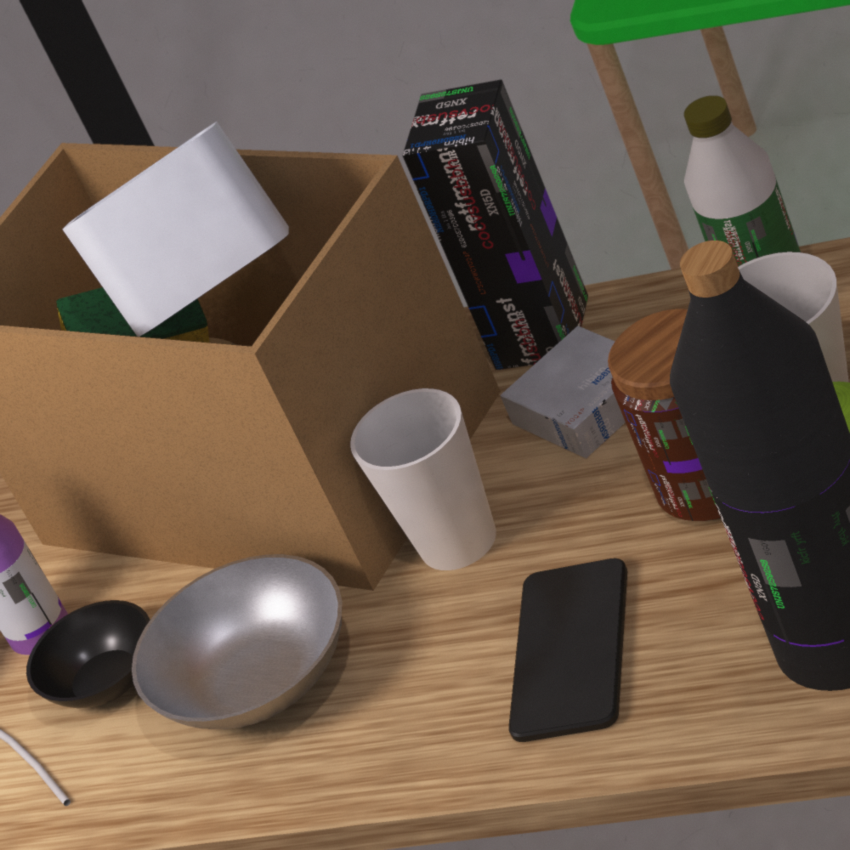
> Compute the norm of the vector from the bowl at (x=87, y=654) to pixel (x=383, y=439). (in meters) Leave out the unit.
0.27
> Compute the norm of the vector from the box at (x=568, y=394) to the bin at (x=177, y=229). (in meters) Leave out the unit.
0.30
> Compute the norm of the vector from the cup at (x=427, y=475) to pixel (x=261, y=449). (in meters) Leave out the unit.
0.11
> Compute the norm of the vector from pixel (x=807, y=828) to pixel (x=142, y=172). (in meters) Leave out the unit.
1.18
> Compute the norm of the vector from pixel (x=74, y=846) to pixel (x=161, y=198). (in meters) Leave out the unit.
0.43
